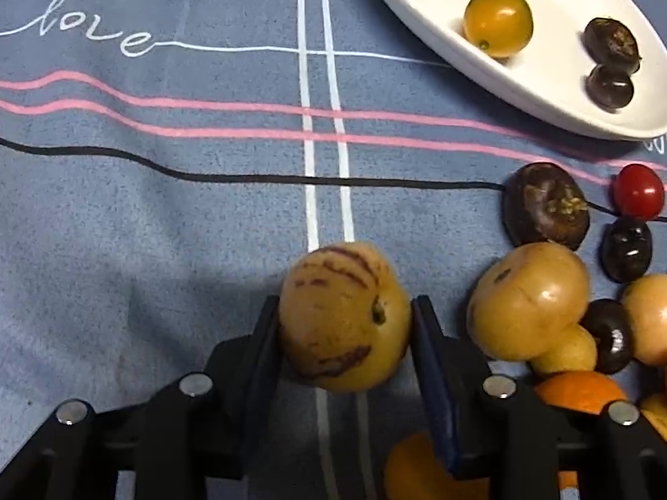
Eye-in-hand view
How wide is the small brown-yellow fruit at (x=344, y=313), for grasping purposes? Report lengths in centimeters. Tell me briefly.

Maybe 3.5 cm.

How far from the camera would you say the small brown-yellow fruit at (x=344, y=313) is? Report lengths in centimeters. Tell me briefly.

About 9.9 cm from the camera.

